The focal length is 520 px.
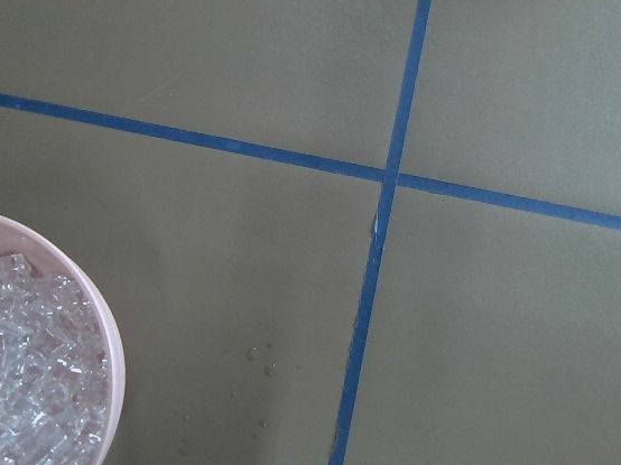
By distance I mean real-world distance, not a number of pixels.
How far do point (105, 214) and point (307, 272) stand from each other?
156mm

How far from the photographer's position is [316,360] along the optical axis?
37.0 centimetres

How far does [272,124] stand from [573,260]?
0.808 ft

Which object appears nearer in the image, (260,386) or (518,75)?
(260,386)

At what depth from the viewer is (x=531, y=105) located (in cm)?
40.0

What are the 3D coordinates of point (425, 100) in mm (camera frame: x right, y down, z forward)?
(89, -102, 401)

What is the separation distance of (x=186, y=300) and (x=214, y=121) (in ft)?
0.450

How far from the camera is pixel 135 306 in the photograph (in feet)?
1.233

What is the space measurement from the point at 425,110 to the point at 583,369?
0.222m

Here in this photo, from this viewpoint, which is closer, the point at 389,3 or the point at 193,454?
the point at 193,454

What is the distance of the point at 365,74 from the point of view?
40.4 cm

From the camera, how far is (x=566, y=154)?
394 millimetres

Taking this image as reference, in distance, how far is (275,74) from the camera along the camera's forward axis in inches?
15.90

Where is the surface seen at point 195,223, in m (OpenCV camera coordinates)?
(-0.085, -0.007, 0.385)

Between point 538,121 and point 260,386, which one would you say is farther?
point 538,121

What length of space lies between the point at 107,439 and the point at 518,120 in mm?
356

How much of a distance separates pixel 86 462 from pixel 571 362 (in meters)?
0.330

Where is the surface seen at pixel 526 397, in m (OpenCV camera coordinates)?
(0.154, 0.117, 0.367)

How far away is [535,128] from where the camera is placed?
0.397m

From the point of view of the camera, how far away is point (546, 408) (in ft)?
1.199

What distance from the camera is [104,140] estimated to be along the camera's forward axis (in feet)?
1.296
